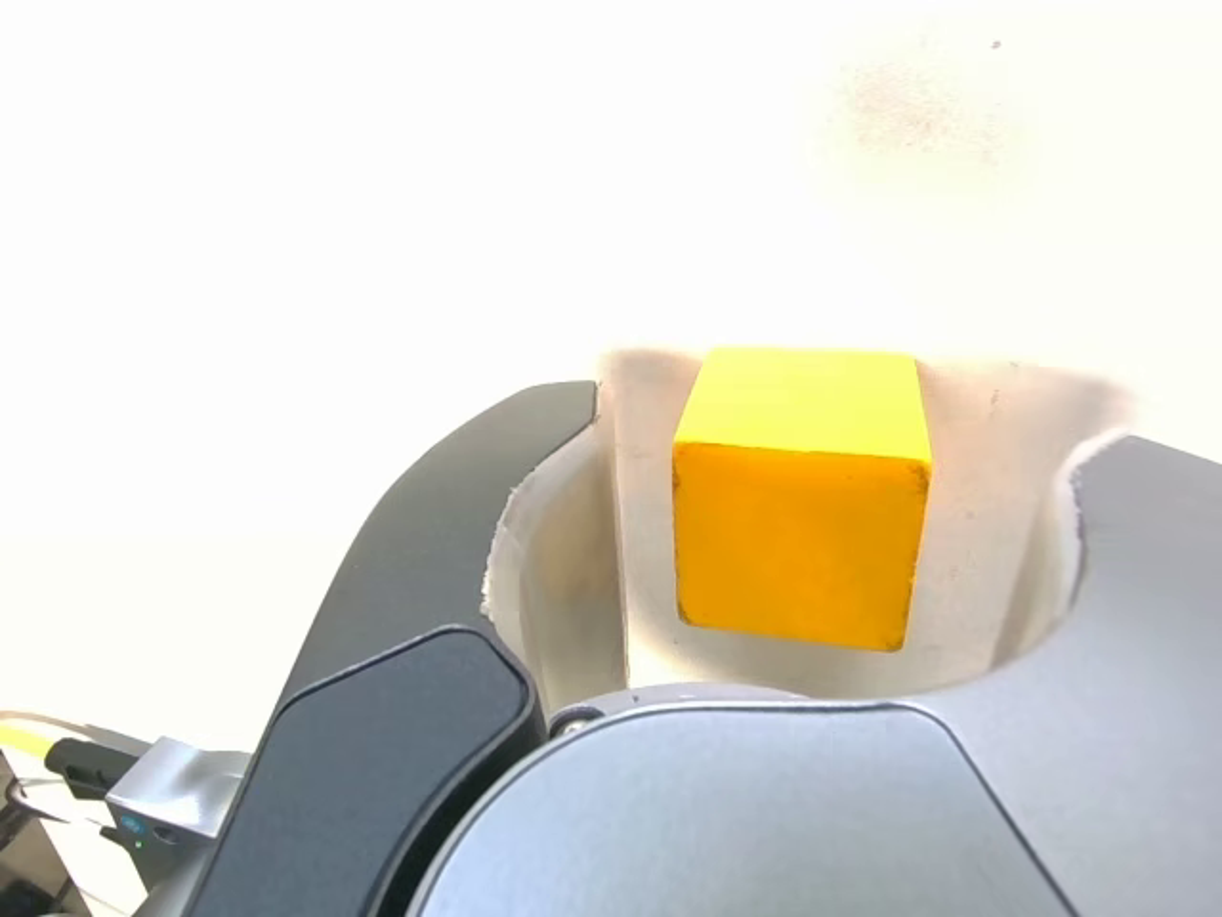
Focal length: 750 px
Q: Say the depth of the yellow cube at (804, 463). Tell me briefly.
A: The yellow cube at (804, 463) has a depth from the camera of 106 millimetres.
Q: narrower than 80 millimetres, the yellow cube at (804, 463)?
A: yes
